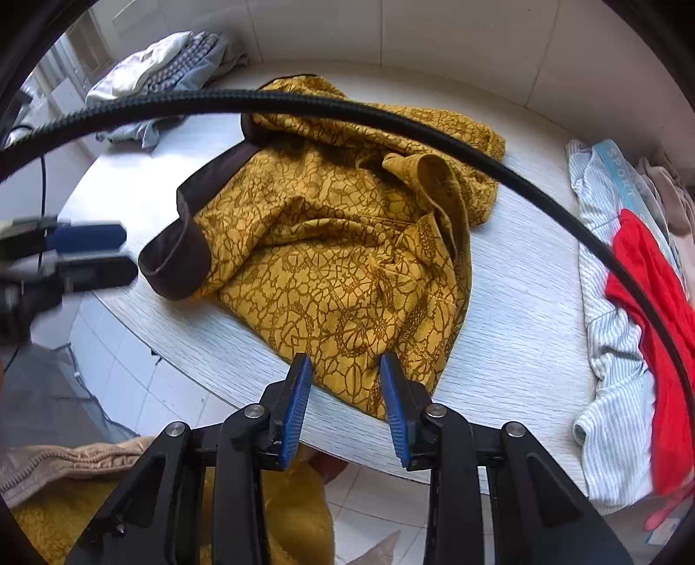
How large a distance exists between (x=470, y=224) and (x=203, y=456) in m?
0.177

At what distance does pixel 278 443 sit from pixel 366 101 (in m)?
0.271

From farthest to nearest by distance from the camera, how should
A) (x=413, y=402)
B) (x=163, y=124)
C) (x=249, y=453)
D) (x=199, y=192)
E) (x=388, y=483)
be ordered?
(x=388, y=483) → (x=163, y=124) → (x=199, y=192) → (x=413, y=402) → (x=249, y=453)

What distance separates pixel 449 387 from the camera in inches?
4.71

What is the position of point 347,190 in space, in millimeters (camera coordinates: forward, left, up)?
(159, 0, 62)

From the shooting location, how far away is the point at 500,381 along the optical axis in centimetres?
11.8

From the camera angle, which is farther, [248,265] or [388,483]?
[388,483]

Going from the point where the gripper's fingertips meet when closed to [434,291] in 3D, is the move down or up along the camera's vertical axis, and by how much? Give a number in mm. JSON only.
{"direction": "up", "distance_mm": 36}

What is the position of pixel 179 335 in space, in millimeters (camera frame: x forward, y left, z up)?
(137, 102, -27)

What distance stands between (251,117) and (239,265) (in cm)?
11.5

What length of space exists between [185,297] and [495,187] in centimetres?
21.1

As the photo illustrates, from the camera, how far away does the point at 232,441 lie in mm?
66

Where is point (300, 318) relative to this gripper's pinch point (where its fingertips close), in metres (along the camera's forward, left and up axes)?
(0.001, 0.024, 0.023)

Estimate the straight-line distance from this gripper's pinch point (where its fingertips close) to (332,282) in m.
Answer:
0.042

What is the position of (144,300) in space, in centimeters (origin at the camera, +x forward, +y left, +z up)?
(14.8, 14.2, -0.7)

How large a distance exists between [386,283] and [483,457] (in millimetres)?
86

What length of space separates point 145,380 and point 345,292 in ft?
3.740

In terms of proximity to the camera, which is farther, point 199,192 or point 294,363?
point 199,192

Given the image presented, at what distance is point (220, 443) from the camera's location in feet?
0.210

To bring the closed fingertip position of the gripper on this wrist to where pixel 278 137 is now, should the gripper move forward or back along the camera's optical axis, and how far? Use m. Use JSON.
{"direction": "forward", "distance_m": 0.048}

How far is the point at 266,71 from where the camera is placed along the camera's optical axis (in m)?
0.265

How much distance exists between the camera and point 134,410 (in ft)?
2.555

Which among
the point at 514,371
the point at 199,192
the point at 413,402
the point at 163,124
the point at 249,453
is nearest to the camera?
the point at 249,453

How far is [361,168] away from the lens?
15.5 cm

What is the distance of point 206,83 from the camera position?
26.4 cm

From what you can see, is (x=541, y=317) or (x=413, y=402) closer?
(x=413, y=402)

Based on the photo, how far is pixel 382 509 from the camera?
655mm
